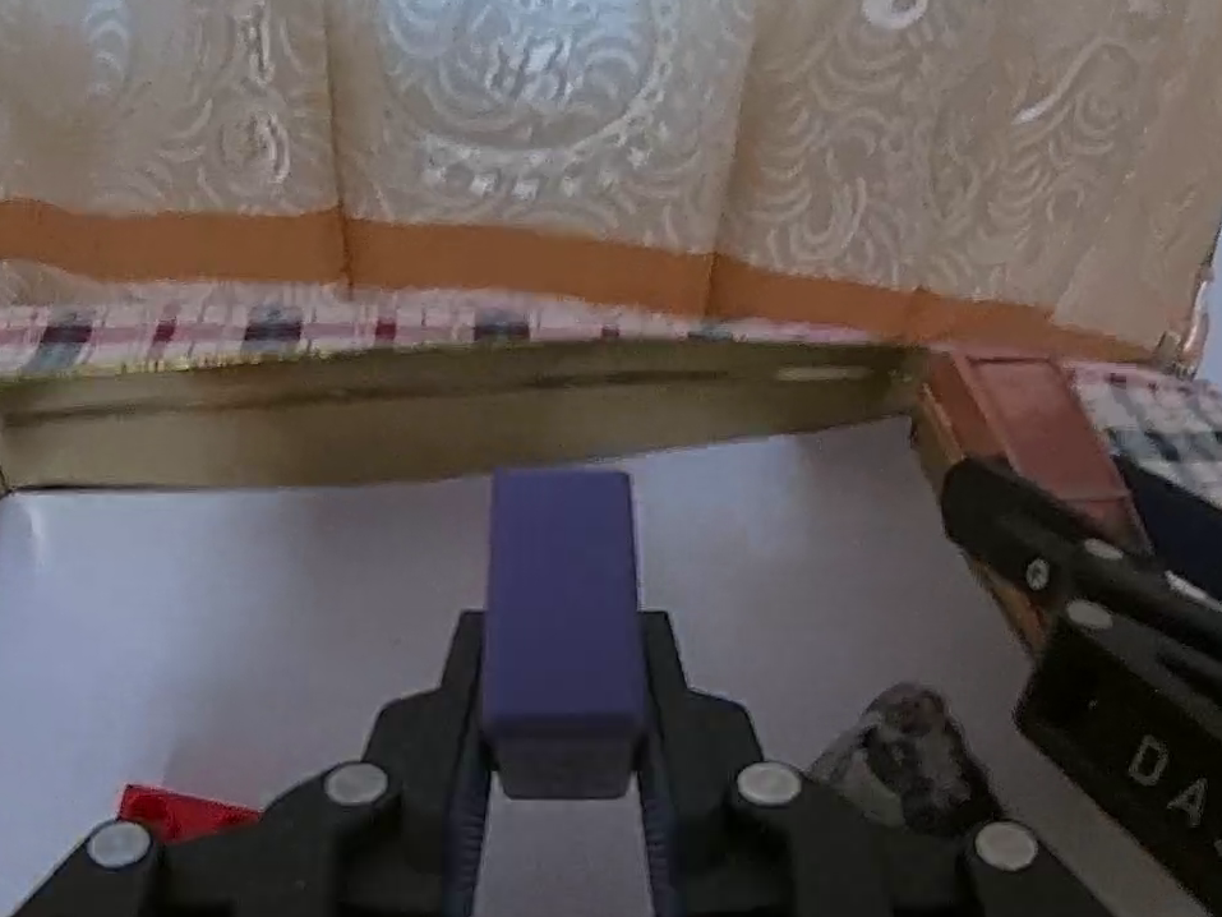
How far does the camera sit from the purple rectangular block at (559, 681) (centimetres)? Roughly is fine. 9
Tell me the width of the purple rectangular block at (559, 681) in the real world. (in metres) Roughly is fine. 0.02
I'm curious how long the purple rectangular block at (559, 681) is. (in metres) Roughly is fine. 0.05
